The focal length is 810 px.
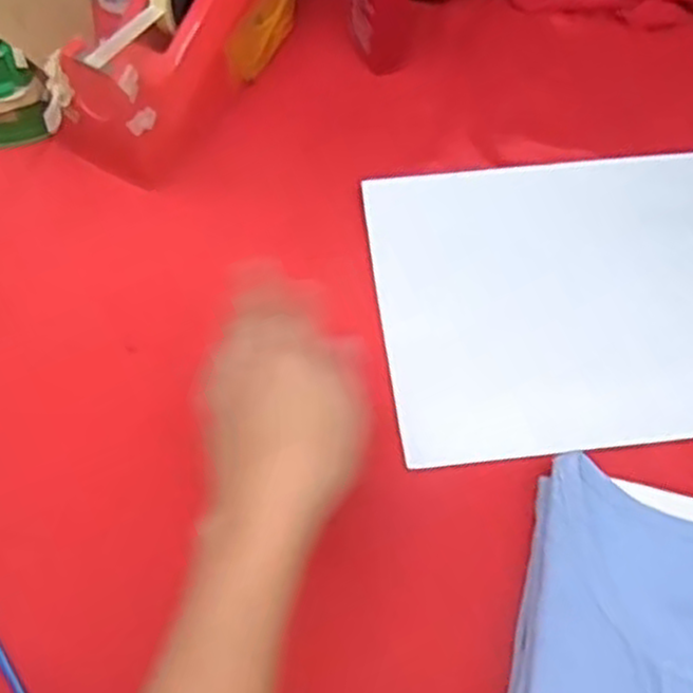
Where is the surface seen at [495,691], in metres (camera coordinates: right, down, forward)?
(0.078, 0.183, 0.430)

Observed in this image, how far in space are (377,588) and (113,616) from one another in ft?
0.49

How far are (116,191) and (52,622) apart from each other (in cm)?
28.7

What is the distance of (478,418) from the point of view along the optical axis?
0.50 metres

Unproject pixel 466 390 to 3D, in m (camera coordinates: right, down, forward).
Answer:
(0.073, 0.028, 0.509)

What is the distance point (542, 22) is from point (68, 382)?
0.43m

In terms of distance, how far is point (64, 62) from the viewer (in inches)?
19.82

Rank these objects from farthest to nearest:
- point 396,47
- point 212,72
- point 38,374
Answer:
point 396,47 > point 212,72 > point 38,374

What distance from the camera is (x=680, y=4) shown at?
0.62 meters

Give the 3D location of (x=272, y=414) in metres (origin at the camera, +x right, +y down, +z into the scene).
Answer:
(-0.037, 0.033, 0.389)

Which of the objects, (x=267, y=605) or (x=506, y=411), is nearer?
(x=267, y=605)

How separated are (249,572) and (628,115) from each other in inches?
17.04

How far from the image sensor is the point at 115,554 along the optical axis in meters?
0.46

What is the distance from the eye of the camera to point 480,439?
49.1 cm

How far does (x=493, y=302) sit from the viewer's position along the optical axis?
0.53 meters

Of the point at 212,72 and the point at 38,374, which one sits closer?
the point at 38,374

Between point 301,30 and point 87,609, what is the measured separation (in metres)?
0.44

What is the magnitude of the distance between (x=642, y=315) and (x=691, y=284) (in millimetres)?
38

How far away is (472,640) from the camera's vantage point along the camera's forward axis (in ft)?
1.44

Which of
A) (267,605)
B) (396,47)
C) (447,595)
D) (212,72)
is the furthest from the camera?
(396,47)

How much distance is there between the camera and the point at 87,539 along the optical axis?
458mm

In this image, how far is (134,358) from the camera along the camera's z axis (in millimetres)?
501

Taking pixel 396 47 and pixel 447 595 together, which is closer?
pixel 447 595
